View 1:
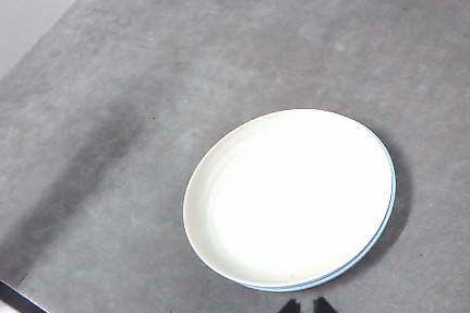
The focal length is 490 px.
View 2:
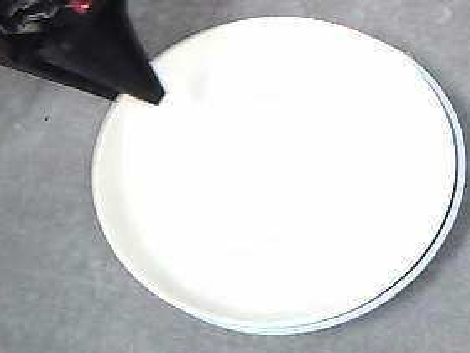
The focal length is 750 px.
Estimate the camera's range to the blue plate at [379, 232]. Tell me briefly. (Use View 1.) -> Measured from the camera, the blue plate at [379, 232] is 435mm away.
